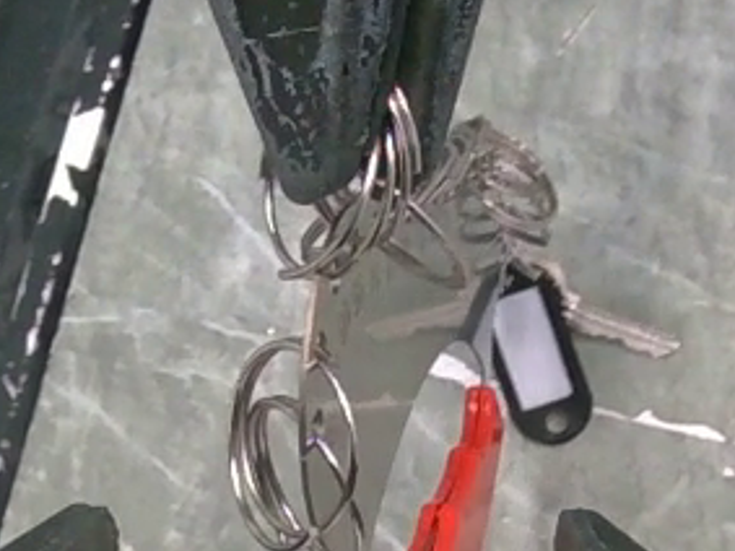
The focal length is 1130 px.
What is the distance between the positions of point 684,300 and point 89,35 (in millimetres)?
194

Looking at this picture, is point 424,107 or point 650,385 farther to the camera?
point 650,385

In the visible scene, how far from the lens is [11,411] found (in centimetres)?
32.9

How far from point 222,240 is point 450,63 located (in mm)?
216

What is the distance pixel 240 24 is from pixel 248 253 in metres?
0.20

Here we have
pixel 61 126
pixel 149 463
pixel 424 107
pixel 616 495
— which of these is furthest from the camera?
pixel 61 126

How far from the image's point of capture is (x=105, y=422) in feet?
1.06

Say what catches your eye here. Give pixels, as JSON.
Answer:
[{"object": "hanging keyring", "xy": [302, 453]}]

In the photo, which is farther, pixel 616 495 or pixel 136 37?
pixel 136 37

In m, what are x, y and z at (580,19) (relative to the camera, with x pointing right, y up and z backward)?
(0.060, 0.071, -0.324)

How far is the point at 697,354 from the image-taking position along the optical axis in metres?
0.30

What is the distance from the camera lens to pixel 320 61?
0.12 m

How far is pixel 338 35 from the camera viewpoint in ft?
0.37

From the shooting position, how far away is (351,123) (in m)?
0.12

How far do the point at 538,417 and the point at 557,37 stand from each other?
107 millimetres

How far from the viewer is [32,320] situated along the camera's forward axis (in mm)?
335

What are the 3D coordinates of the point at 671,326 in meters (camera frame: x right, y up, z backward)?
(0.081, -0.014, -0.299)

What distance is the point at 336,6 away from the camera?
4.46 inches
